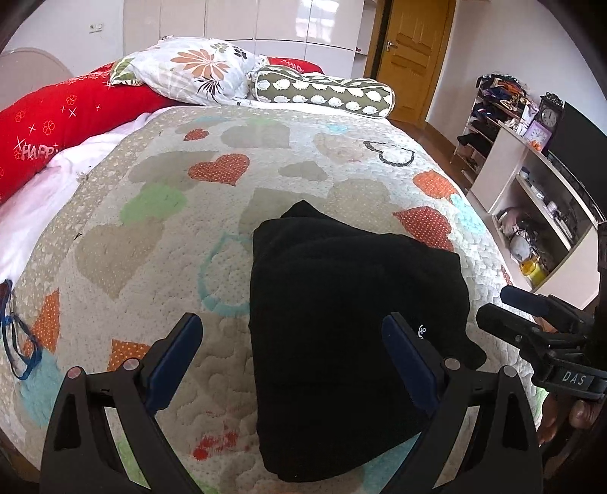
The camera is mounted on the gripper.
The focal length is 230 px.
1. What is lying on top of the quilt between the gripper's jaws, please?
A folded black garment.
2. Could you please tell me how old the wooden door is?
The photo can't show its age.
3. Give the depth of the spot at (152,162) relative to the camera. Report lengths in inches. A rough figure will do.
13 inches.
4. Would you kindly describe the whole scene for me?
This is a bedroom with a large bed covered by a heart-patterned quilt, with a folded black garment lying on it and colourful pillows at the far end. A wooden door stands in the background, and a cluttered shelf unit with a dark screen is on the right. Dark gripper jaws are visible in the foreground.
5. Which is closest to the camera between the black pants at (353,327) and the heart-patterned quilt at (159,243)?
The black pants.
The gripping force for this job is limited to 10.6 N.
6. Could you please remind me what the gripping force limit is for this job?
The gripping force limit is 10.6 N.
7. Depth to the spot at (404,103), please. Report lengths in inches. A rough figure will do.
86 inches.
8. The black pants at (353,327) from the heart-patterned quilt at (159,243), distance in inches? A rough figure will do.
8 inches.
